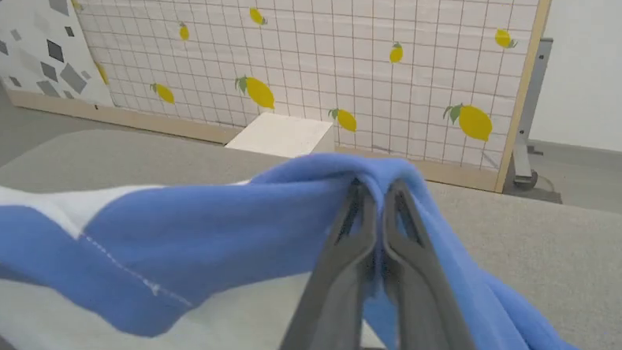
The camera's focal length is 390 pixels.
What's the length of the vector from the surface at [583, 190] to the surface at [121, 1]? A rough figure will do.
Around 1367 mm, point to point.

What's the length of the vector from the surface at [608, 84] to the surface at [37, 267]? A rough figure will do.
Around 1123 mm, point to point.

What's the length of the vector from the surface at [137, 15] to the surface at [190, 58]? A rough figure will do.
Around 182 mm, point to point.

how far behind the surface at [583, 190], depth-wise, is the surface at [137, 15]? A rough figure will do.
Approximately 162 mm.

whether the surface at [608, 84] is farther from the viewer than the surface at [63, 265]
(yes/no)
Yes

Compute the depth difference, the surface at [190, 58] minus the surface at [37, 267]. A rough figure will do.
Close to 1001 mm.

Does the gap between the lens and the surface at [121, 1] exceed 2000 mm? (yes/no)
No

